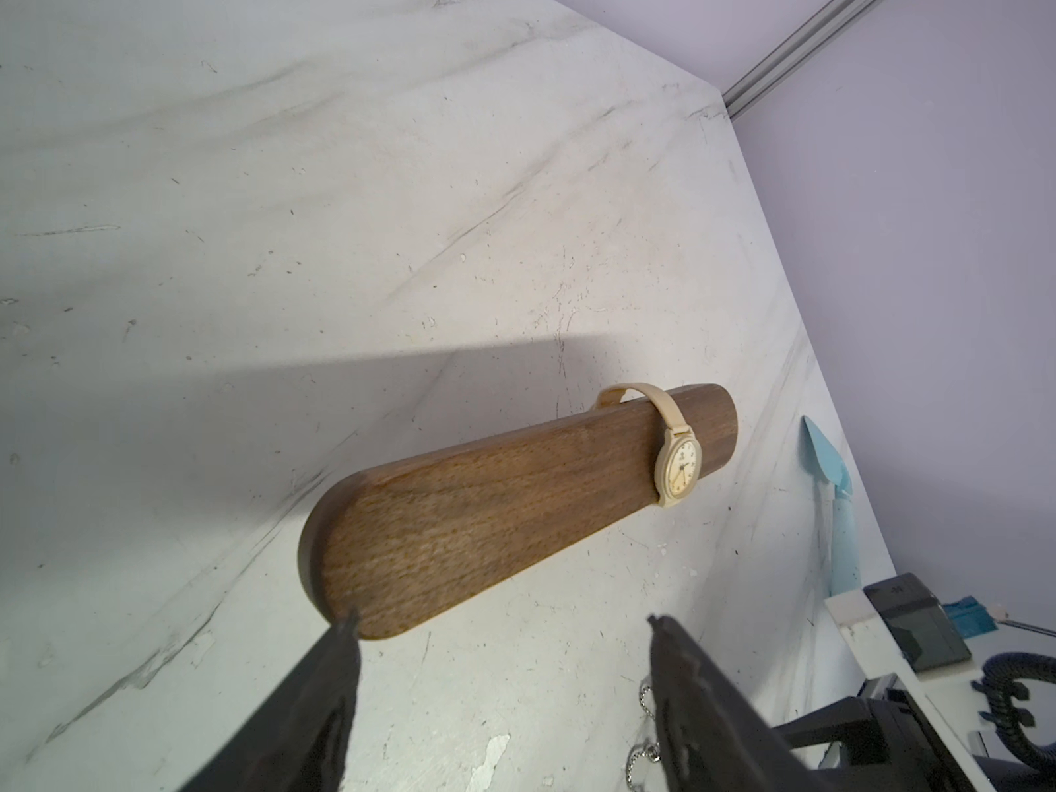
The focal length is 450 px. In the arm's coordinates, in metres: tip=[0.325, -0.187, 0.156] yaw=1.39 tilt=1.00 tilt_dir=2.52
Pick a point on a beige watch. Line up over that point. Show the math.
Beige watch: pixel (677, 468)
Going straight down, the gripper lands at: (407, 625)
Error right in the picture ≈ 0.132 m
Error up in the picture ≈ 0.062 m
Picture right, in the arm's axes = (cos(yaw), sin(yaw)) = (cos(1.39), sin(1.39)) = (0.180, 0.984)
Picture up, in the arm's axes = (-sin(yaw), cos(yaw)) = (-0.984, 0.180)
Move = error right × picture right + error up × picture up = 0.132 × (0.180, 0.984) + 0.062 × (-0.984, 0.180) = (-0.037, 0.141) m
Target = tip + move = (0.325, -0.187) + (-0.037, 0.141) = (0.288, -0.046) m
Length of the move = √((-0.037)² + 0.141²) = 0.146 m
Lined up to begin with (within 0.02 m)? 0.146 ≥ 0.02, so no
